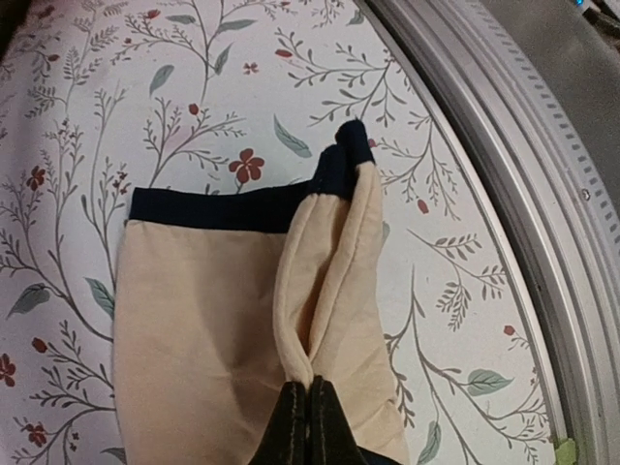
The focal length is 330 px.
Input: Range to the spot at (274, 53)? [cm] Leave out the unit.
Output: 19.1
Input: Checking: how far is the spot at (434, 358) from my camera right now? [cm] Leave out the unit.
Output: 14.6
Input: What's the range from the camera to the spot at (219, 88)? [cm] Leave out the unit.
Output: 17.5
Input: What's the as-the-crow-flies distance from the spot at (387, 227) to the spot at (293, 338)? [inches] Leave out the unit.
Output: 3.4
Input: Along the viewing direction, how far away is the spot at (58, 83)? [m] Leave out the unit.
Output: 0.161
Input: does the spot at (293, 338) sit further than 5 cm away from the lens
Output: Yes
